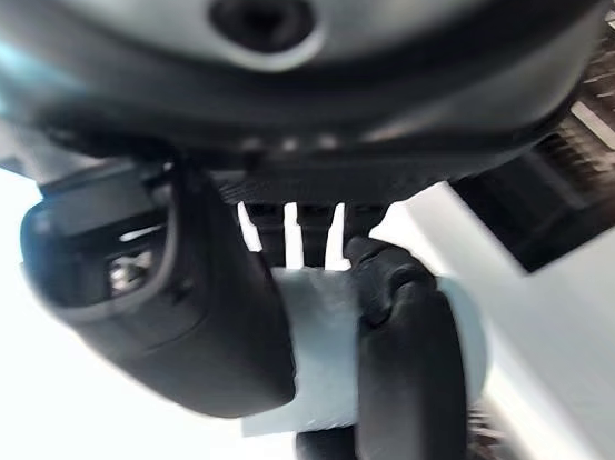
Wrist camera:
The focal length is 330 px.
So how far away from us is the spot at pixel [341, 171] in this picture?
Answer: 6.3 cm
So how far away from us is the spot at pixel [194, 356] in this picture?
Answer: 5.9 cm
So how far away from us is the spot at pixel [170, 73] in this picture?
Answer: 4.5 cm
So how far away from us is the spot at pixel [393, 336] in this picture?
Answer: 10.4 cm
